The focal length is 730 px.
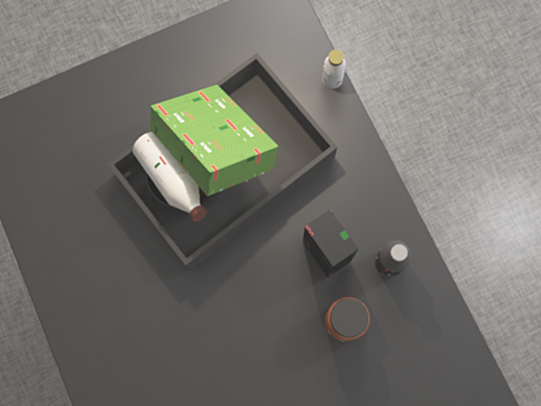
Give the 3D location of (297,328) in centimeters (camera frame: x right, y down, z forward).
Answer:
(5.4, 24.9, 146.2)

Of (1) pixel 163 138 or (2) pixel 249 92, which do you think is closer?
(1) pixel 163 138

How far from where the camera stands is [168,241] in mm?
1429

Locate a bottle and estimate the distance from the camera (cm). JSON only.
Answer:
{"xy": [169, 176], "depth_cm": 138.4}

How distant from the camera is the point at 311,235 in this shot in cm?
133.4

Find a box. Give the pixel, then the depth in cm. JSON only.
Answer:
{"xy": [329, 243], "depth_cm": 133.0}

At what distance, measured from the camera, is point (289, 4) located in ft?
5.30

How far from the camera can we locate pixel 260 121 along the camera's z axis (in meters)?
1.55

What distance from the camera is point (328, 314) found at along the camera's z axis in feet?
4.51

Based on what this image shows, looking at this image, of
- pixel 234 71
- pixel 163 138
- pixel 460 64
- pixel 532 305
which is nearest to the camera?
pixel 163 138

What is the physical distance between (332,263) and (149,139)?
0.43 metres

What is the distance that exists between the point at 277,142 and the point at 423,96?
881 millimetres

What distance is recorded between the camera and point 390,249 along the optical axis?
137.8cm

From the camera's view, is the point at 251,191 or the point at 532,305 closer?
the point at 251,191

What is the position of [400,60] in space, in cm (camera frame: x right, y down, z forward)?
(40.7, -44.7, 229.3)

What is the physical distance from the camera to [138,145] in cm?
143.1

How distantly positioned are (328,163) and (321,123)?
0.09 meters

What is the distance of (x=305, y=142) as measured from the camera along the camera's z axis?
1.54 m

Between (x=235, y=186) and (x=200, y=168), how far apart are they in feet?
0.71
